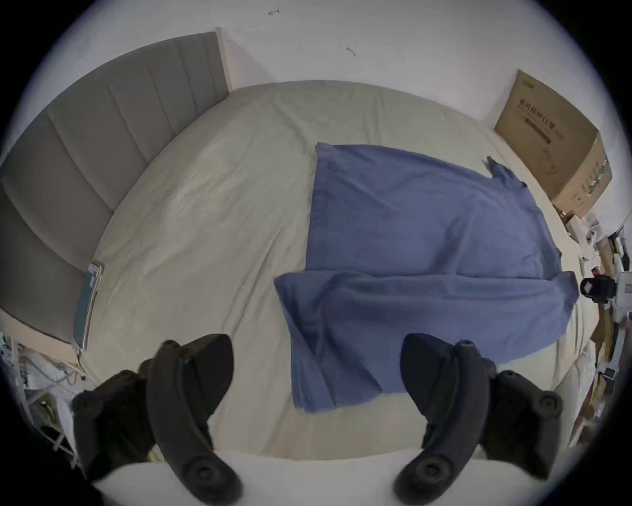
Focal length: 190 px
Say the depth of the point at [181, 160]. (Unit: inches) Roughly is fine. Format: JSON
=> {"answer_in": 12}
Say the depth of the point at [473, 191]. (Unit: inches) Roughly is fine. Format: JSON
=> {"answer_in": 10}
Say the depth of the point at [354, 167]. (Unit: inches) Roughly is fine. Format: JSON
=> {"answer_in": 11}
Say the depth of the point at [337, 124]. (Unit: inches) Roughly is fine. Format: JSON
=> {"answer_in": 14}
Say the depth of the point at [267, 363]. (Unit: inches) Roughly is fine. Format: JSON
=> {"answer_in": 6}
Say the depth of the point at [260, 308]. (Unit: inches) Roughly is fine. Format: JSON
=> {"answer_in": 7}
